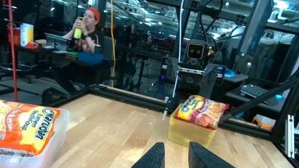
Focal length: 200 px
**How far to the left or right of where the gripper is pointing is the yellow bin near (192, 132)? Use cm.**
Right: 8.4 cm

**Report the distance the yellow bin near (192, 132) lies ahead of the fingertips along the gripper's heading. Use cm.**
39.0 cm

